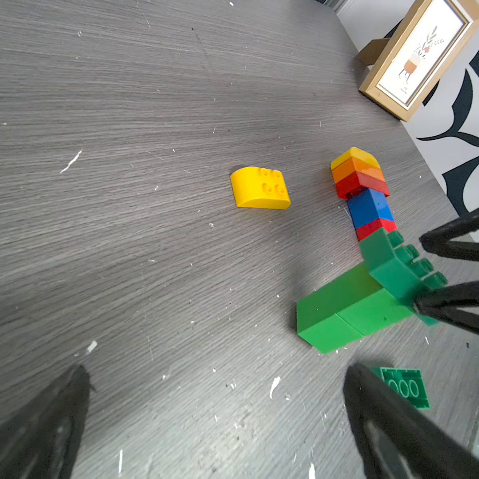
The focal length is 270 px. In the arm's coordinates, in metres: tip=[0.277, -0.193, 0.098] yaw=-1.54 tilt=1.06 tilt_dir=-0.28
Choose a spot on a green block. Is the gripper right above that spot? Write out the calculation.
Green block: at (398, 270)
Where the gripper would land: (145, 384)
Error right in the image ≈ 0.124 m
Error up in the image ≈ 0.057 m
Image right, in the arm's axes = (cos(yaw), sin(yaw)) = (cos(-1.54), sin(-1.54)) = (0.031, -1.000)
Image up, in the arm's axes = (-sin(yaw), cos(yaw)) = (1.000, 0.031)
Move = error right * image right + error up * image up = 0.124 * (0.031, -1.000) + 0.057 * (1.000, 0.031) = (0.061, -0.122) m
New position = tip + move = (0.277, -0.193) + (0.061, -0.122) = (0.338, -0.315) m
Distance to move = sqrt(0.061^2 + (-0.122)^2) = 0.136 m
Lined up (within 0.02 m)? 0.136 >= 0.02, so no
